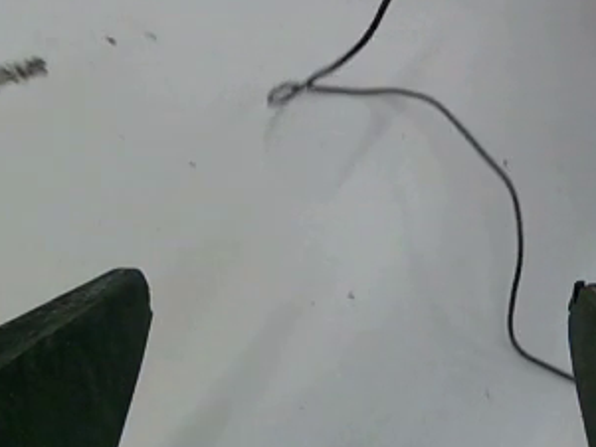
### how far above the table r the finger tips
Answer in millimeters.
I'd estimate 200 mm.

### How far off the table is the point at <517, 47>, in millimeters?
It's 0 mm up.

